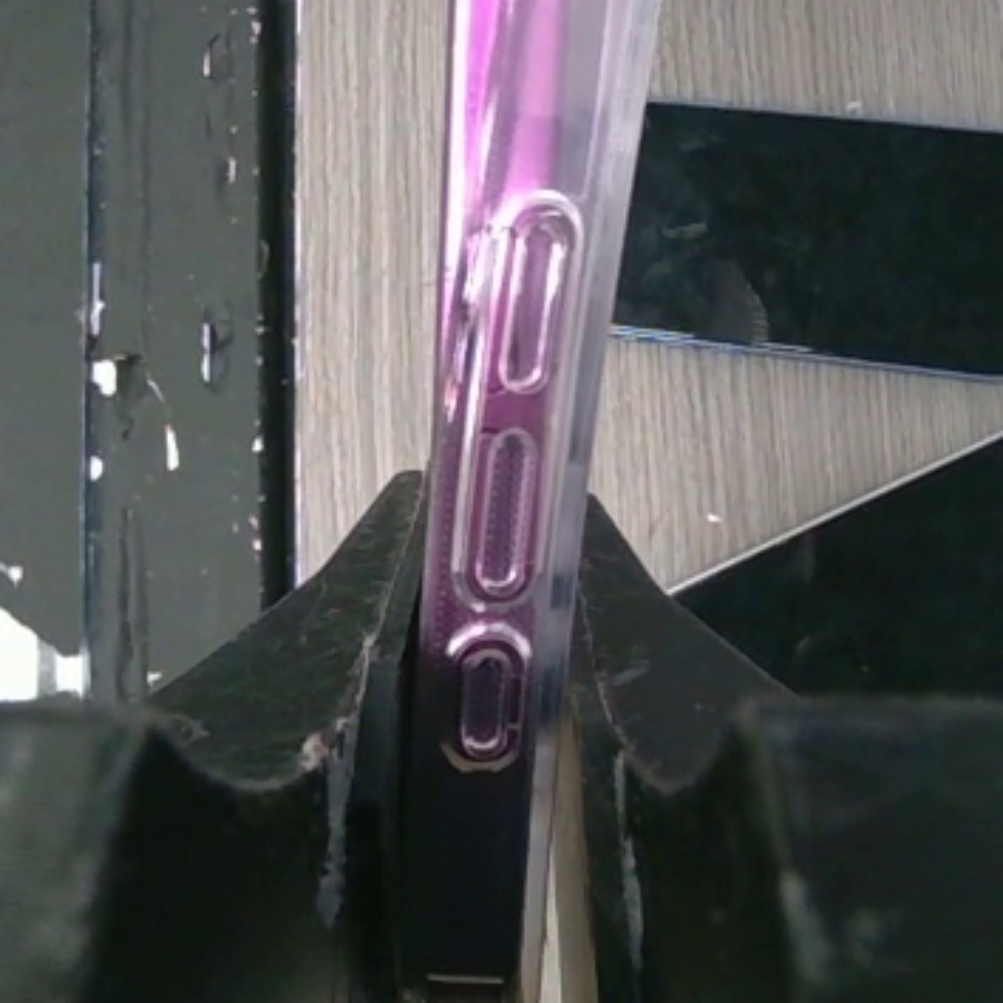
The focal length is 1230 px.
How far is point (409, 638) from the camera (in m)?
0.096
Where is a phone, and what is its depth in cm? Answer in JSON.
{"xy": [840, 239], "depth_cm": 34.8}
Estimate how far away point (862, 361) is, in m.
0.344
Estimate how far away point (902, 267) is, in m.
0.344
